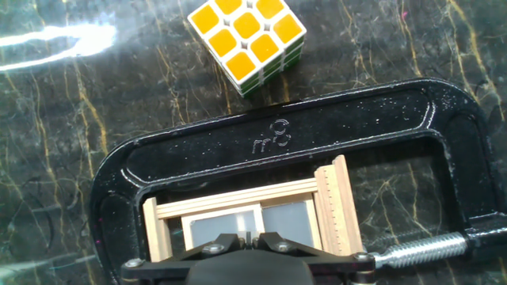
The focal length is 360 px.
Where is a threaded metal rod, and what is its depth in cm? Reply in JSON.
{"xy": [442, 246], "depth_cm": 24.4}
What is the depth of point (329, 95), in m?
0.263
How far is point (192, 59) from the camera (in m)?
0.278
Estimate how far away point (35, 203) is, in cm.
27.6
